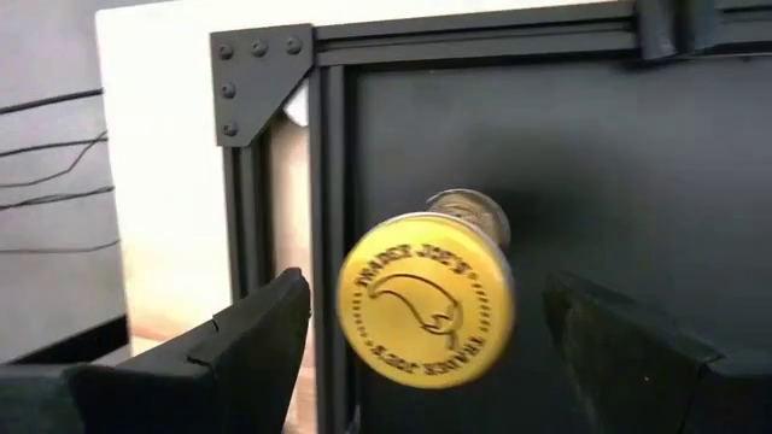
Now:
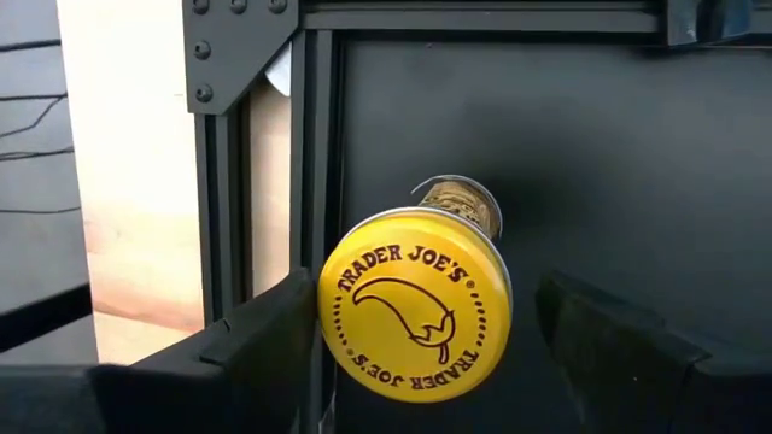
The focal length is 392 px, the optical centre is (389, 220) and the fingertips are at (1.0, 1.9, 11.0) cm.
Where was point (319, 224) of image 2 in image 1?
[337, 241]
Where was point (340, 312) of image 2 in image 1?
[360, 307]
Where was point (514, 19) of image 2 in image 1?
[508, 46]
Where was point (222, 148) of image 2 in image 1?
[247, 177]
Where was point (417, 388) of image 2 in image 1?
[430, 374]
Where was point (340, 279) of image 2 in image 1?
[358, 277]
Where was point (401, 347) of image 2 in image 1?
[414, 336]
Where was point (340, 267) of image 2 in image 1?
[357, 266]
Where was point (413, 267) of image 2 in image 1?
[422, 263]
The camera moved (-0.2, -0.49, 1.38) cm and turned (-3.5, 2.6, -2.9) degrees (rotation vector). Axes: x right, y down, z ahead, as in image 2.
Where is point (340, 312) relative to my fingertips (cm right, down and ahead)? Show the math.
Same point in image 1: (360, 307)
Lens distortion: small
With the camera's turn undone = (360, 307) rotated by (3.5, -2.6, 2.9) degrees = (339, 281)
Shift in y = 281 − 312 = -31 px
Pixels from centre = 281 − 220 = 61 px
Depth = (focal length × move down − pixels from centre × move ahead) ÷ shift = (392 × (-0.49) − 61 × 1.38) ÷ (-31) = (-192.08 − 84.18) ÷ (-31) = -276.26 ÷ (-31) = 8.9 cm
Right of the camera = (x − centre x) × depth ÷ focal length = (340 − 389) × 8.9 ÷ 392 = -1.1 cm
Down from the camera = (y − centre y) × depth ÷ focal length = (312 − 220) × 8.9 ÷ 392 = 2.1 cm
Offset = (right, down, depth) − fingertips = (-1.1, 2.1, 8.9) − (1.0, 1.9, 11.0) = (-2.1, 0.2, -2.1) cm
Between the fingers? maybe
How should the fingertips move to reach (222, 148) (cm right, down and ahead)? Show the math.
Same point in image 1: (247, 177)
Lens distortion: small
With the camera's turn undone = (247, 177) rotated by (3.5, -2.6, 2.9) degrees = (228, 144)
Shift in x = 228 − 222 = 6 px, too small to triangulate
Depth ≈ 20.0 cm
Right of the camera = (x − centre x) × depth ÷ focal length = (222 − 389) × 20.0 ÷ 392 = -8.5 cm
Down from the camera = (y − centre y) × depth ÷ focal length = (148 − 220) × 20.0 ÷ 392 = -3.7 cm
Offset = (right, down, depth) − fingertips = (-8.5, -3.7, 20.0) − (1.0, 1.9, 11.0) = (-9.5, -5.6, 9.0) cm
Between the fingers? no
